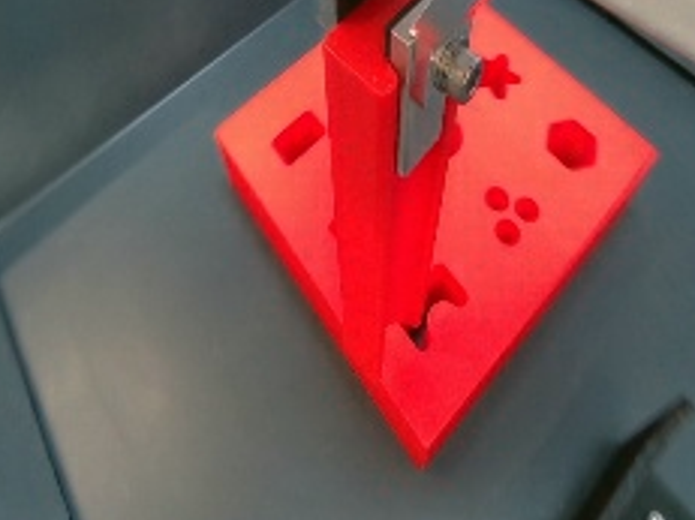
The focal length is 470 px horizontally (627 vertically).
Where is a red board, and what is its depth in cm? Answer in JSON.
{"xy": [540, 166], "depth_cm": 32.4}
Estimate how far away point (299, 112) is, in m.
0.35
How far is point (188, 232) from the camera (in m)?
0.37
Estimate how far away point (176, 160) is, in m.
0.41
